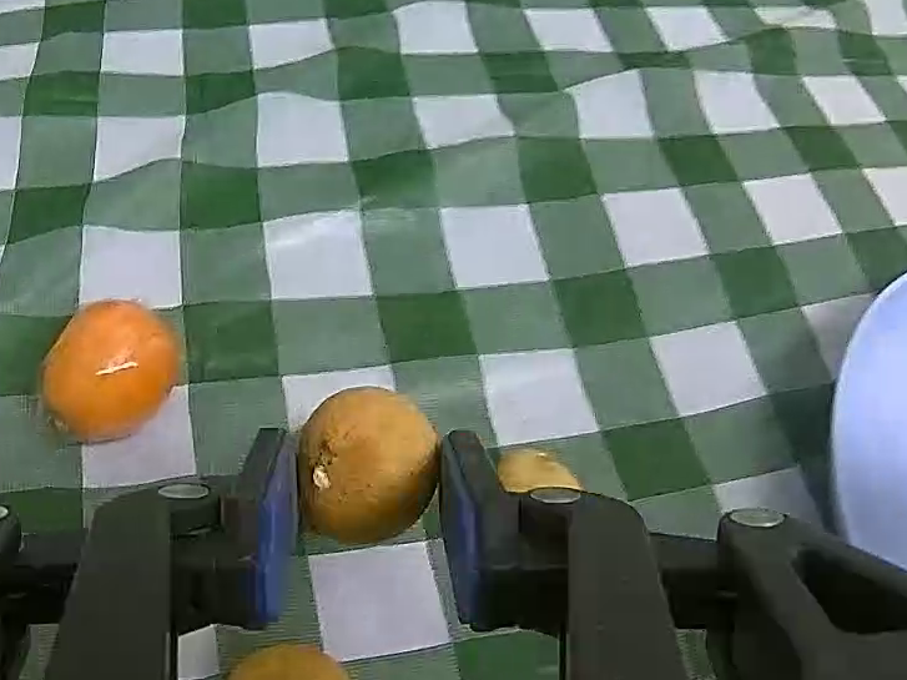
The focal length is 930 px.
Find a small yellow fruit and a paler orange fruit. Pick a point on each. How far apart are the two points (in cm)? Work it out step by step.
Small yellow fruit: pixel (367, 444), depth ≈ 14.3 cm
Paler orange fruit: pixel (117, 361), depth ≈ 24.6 cm
Offset in the image plane ≈ 6.9 cm
Depth offset = 24.6 - 14.3 = 10.3 cm
Distance = √(offset in the image plane² + depth offset²) = √(6.9² + 10.3²) = 12.4 cm
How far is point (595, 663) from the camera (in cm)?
6.8
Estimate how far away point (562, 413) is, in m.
0.282
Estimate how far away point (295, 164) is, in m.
0.333
